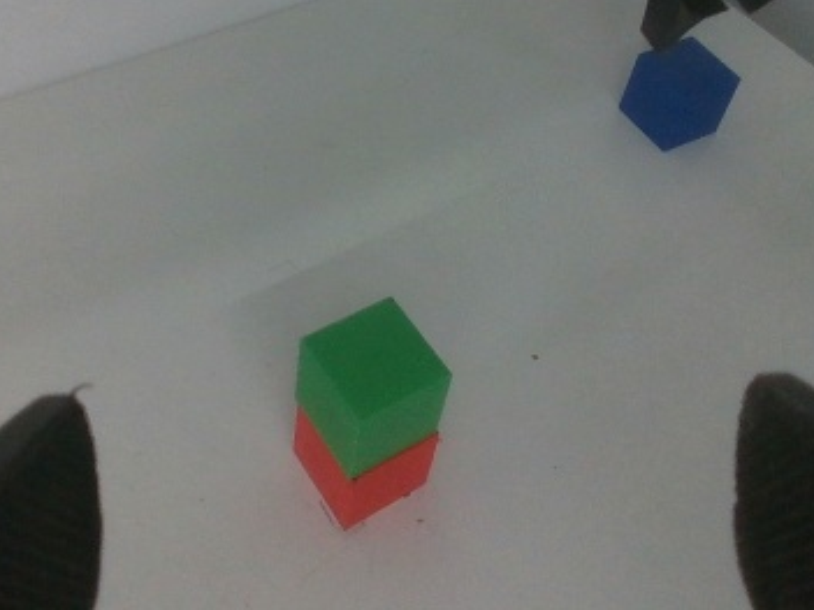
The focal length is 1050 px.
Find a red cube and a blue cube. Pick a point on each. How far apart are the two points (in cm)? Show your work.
Red cube: at (367, 483), depth: about 48.6 cm
Blue cube: at (678, 93), depth: about 68.6 cm
Difference across the image: about 28.2 cm
Depth difference = 68.6 - 48.6 = 20.0 cm
Straight-line distance = sqrt(difference across the image^2 + depth difference^2) = sqrt(28.2^2 + 20.0^2) = 34.6 cm
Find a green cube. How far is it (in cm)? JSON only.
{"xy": [376, 383], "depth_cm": 44.9}
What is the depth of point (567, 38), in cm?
76.2
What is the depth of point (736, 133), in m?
0.708
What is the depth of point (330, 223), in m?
0.636
